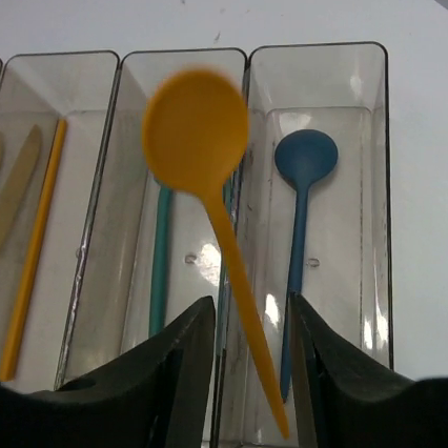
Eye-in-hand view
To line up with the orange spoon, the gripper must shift left.
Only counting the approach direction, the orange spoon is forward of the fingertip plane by 3.9 centimetres.
